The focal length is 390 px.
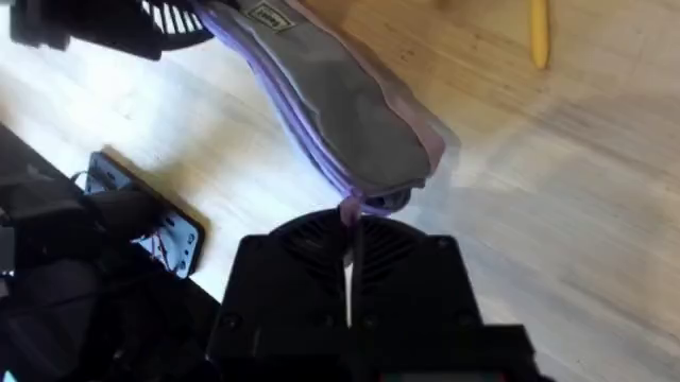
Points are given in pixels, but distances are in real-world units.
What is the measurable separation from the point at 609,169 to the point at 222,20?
0.281 m

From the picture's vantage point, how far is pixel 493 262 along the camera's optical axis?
310mm

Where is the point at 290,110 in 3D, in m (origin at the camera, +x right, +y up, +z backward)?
(-0.034, 0.048, -0.247)

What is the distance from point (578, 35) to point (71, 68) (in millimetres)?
571

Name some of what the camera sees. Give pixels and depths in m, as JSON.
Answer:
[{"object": "yellow pen", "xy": [540, 31], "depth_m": 0.260}]

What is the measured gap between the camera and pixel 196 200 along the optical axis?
0.447 metres

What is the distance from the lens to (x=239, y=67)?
1.274ft

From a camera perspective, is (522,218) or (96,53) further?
(96,53)

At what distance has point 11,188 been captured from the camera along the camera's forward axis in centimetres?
35.8

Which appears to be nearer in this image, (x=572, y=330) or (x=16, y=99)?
(x=572, y=330)

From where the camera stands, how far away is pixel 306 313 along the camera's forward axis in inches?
4.84

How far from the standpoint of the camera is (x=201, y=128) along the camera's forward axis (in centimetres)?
42.5

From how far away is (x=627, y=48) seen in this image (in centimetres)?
25.0

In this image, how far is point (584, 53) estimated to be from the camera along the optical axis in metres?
0.260

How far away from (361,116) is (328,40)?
0.067m

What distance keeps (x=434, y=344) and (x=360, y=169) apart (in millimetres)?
152

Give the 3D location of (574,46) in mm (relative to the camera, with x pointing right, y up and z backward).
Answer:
(155, 94, -262)

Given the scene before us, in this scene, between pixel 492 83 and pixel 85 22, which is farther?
pixel 492 83
